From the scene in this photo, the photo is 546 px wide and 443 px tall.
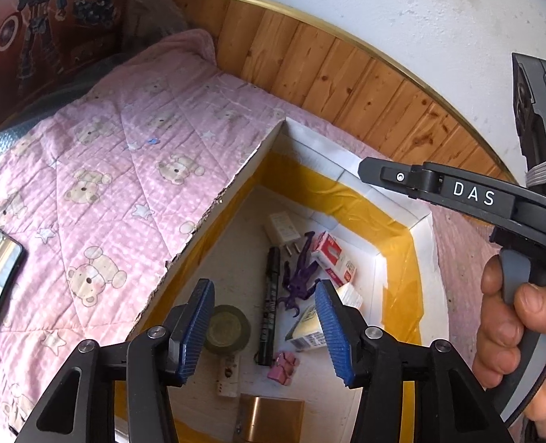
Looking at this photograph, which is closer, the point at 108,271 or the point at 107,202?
the point at 108,271

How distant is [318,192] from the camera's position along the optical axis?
310 mm

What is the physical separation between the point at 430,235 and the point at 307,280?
159 millimetres

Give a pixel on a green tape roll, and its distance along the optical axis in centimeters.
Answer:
(226, 328), 20.9 centimeters

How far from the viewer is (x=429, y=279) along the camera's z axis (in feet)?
0.731

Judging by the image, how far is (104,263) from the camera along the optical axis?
0.208 meters

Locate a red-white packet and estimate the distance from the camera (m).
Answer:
[332,256], 0.286 m

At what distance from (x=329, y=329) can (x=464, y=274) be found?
562mm

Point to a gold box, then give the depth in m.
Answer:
(270,424), 0.142 m

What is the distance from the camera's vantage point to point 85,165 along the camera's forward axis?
0.842ft

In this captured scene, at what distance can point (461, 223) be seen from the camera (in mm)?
587

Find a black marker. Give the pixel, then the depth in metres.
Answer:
[270, 304], 0.239 metres

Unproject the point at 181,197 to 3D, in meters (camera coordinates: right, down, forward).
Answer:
(-0.113, -0.030, 0.292)

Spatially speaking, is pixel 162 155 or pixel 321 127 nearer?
pixel 162 155

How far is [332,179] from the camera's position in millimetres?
290

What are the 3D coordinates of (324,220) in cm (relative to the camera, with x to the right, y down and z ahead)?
(7.1, -0.2, 33.7)

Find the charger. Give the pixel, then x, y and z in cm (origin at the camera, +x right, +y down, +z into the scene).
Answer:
(281, 228), at (1.1, 0.8, 29.7)

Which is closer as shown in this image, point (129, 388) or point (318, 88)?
point (129, 388)

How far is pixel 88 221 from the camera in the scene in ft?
0.733

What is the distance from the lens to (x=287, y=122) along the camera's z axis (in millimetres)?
257

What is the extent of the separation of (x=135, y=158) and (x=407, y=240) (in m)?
0.390

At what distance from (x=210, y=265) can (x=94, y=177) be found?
0.638 ft

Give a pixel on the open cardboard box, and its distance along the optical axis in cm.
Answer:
(346,164), 26.9 cm
